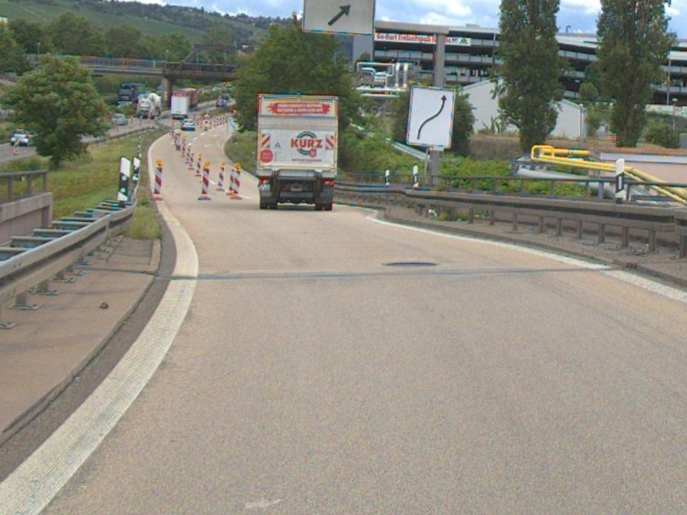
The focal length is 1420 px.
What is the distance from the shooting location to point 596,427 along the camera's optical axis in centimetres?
789

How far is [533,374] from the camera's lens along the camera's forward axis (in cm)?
982

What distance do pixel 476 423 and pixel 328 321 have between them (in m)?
5.10

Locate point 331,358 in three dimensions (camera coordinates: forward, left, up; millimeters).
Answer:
(10802, 82, -714)

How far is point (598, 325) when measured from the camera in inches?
487

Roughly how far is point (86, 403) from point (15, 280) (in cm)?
198

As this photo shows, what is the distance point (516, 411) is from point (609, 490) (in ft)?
6.64

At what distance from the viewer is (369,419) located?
8.25 metres

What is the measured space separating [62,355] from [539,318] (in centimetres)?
453

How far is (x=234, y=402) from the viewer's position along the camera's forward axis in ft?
29.3

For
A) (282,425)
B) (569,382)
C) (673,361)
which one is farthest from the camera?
(673,361)

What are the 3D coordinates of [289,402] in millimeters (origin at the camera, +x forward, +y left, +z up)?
(8921, 325, -841)

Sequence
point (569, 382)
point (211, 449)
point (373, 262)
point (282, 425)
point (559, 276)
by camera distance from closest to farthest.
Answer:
point (211, 449)
point (282, 425)
point (569, 382)
point (559, 276)
point (373, 262)

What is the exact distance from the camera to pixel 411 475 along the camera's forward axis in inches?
271

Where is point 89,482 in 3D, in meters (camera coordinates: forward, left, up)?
(6.91, 1.16, -0.99)

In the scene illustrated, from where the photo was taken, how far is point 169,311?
14.1 m

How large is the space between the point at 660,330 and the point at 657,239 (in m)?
11.4

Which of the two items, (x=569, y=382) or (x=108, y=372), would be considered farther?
(x=108, y=372)

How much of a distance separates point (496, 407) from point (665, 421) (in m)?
1.08

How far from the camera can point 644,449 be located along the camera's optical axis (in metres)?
7.28

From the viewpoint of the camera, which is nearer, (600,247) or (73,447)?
(73,447)

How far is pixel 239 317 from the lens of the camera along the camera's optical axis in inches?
532

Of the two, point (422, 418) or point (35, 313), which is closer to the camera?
point (422, 418)
